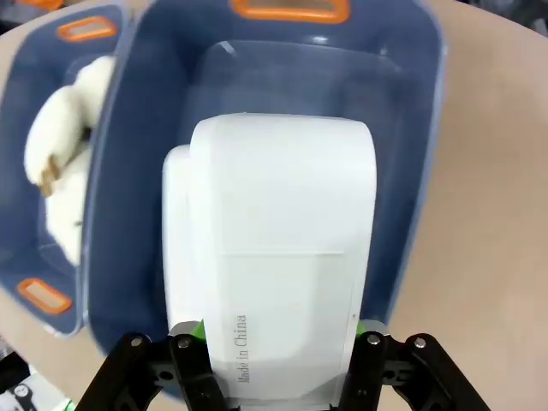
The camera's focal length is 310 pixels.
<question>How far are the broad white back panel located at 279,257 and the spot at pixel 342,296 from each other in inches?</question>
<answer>~0.9 inches</answer>
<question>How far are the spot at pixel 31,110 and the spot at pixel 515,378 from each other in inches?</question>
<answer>~23.6 inches</answer>
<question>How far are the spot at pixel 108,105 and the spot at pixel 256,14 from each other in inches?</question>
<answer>~4.9 inches</answer>
